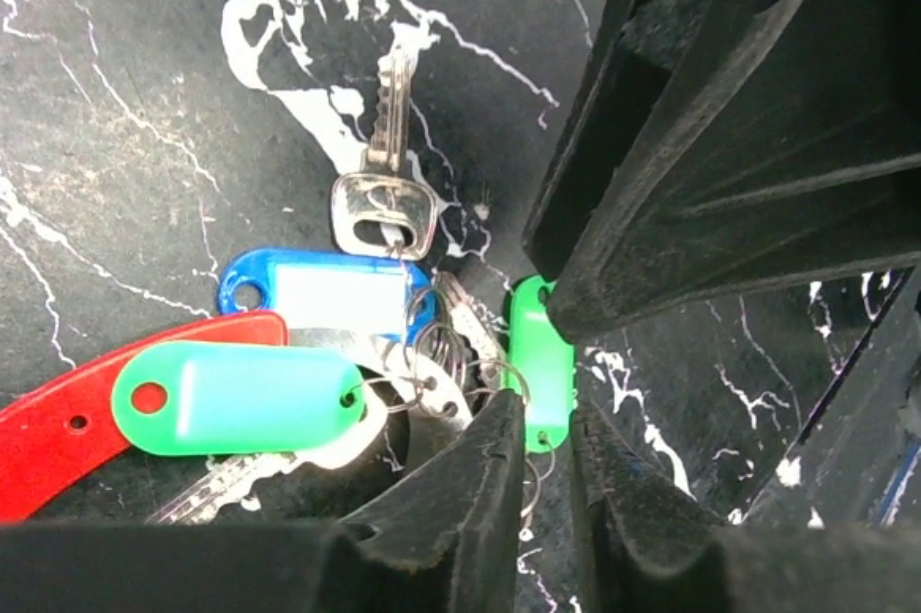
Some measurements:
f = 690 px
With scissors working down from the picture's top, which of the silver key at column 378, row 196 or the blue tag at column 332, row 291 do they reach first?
the silver key
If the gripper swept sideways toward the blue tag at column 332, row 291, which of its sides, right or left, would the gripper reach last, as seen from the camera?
left
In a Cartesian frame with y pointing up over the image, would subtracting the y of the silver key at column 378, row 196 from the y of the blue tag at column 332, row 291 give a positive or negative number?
negative
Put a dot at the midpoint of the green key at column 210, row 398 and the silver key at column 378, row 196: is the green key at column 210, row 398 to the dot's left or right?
left
